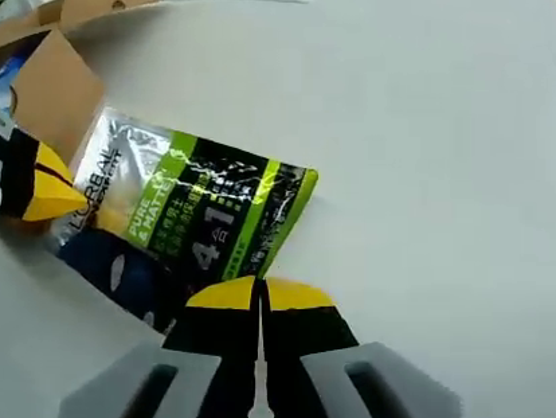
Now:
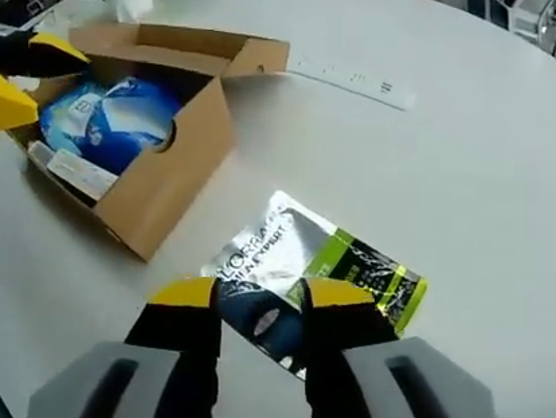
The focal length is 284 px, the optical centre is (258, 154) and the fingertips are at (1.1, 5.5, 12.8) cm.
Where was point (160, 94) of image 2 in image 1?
[18, 65]
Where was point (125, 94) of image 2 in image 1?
out of view
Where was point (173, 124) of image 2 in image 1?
[12, 90]
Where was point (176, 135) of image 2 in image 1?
[18, 99]
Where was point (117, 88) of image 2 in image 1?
out of view
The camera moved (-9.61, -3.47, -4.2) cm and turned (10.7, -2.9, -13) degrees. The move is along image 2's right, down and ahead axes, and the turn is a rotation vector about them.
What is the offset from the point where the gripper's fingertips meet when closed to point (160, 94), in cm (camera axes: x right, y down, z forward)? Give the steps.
Match in image 1: (18, 65)
Lens distortion: too large to triangulate
Estimated depth: about 25.7 cm
Right of the camera: about -9.4 cm
Down from the camera: about -5.7 cm
Offset = (right, down, depth) - fingertips = (-9.4, -5.7, 25.7) - (1.1, 5.5, 12.8) = (-10.5, -11.2, 12.9) cm
Is that point where the fingertips would close? no
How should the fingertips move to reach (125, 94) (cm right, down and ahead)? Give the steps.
Match in image 1: out of view, so can't triangulate
Estimated depth: about 25.6 cm
Right of the camera: about -13.2 cm
Down from the camera: about -5.9 cm
Offset = (right, down, depth) - fingertips = (-13.2, -5.9, 25.6) - (1.1, 5.5, 12.8) = (-14.3, -11.4, 12.8) cm
Is that point where the fingertips would close? no
